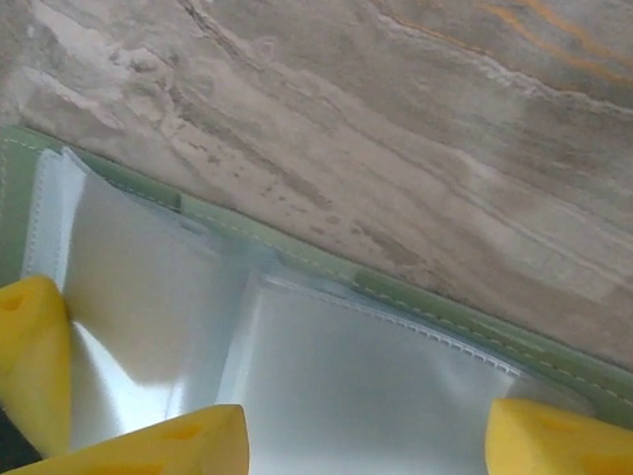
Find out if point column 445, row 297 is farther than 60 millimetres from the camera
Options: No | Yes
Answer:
Yes
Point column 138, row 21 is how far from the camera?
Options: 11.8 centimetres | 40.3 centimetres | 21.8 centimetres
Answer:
11.8 centimetres
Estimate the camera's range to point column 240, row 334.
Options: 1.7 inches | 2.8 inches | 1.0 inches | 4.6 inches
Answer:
4.6 inches
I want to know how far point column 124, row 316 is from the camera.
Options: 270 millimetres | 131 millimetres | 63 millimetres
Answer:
131 millimetres
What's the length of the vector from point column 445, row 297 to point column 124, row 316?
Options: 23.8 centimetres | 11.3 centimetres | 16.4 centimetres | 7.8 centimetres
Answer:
7.8 centimetres
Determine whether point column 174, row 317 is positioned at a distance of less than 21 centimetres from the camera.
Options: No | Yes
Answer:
Yes
